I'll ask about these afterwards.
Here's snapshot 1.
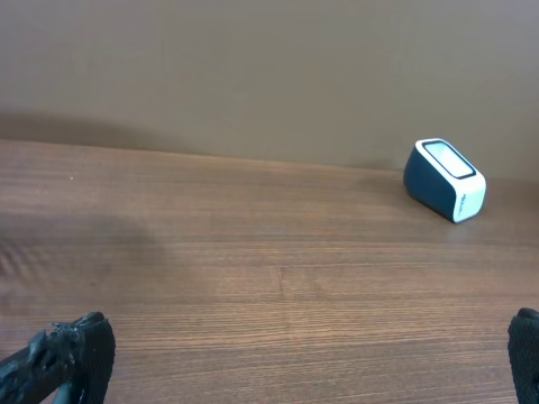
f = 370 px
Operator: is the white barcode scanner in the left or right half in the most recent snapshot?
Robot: right
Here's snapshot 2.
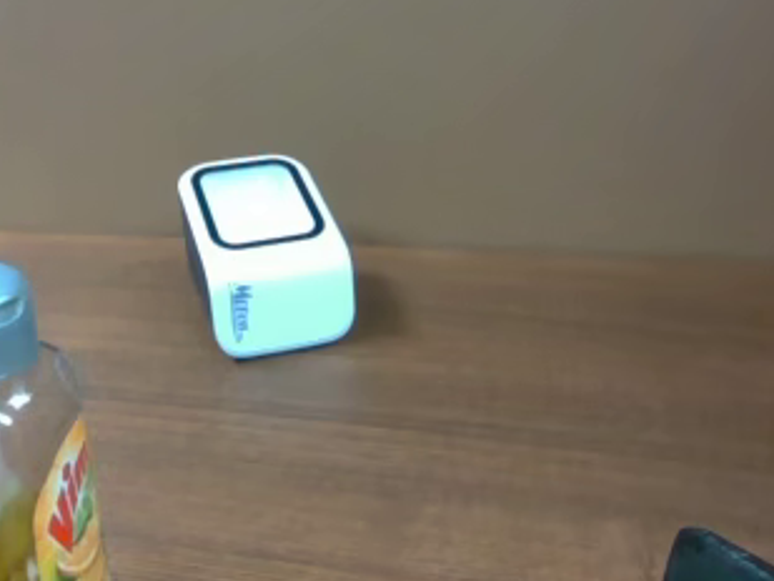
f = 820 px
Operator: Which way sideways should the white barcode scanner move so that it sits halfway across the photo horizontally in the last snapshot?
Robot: right
